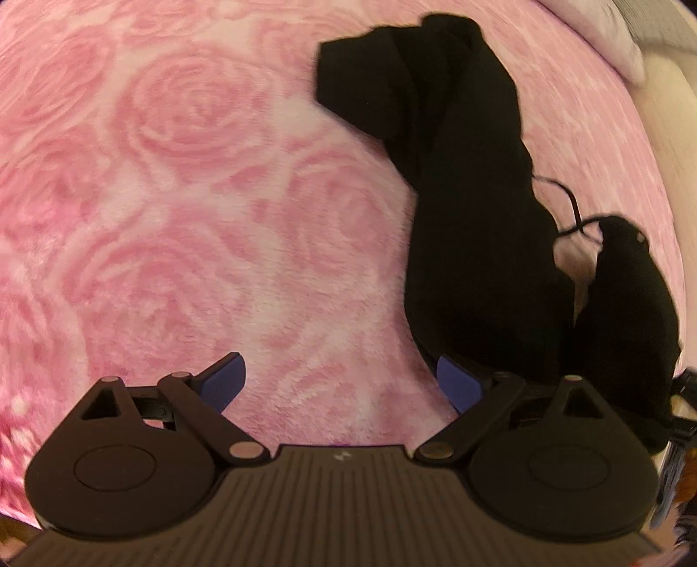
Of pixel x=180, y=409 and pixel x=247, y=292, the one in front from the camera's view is pixel x=180, y=409.
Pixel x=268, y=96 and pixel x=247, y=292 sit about 14.0 cm from each other.
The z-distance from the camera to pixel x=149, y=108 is 16.8 cm.
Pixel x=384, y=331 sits 20.9 cm from the camera.
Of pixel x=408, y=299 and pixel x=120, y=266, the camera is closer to pixel x=120, y=266.
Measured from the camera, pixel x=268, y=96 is 20.0 cm away.
